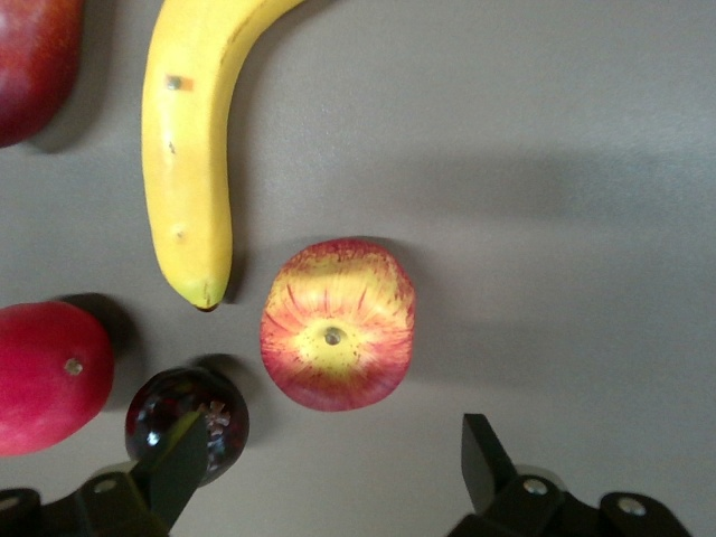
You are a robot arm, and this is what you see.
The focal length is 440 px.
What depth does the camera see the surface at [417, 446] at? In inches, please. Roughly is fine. The camera sees the surface at [417, 446] at a depth of 10 inches.
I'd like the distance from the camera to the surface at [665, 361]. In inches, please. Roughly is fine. The distance between the lens and the surface at [665, 361] is 9 inches.
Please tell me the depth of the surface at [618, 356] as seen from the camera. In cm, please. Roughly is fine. The camera is separated from the surface at [618, 356] by 22 centimetres.
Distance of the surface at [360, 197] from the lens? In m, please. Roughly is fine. Seen from the camera, the surface at [360, 197] lies at a depth of 0.22 metres.
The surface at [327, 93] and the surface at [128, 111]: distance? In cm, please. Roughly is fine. Measured point to point, the surface at [327, 93] and the surface at [128, 111] are 11 centimetres apart.
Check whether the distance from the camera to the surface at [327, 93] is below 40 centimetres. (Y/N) Y.
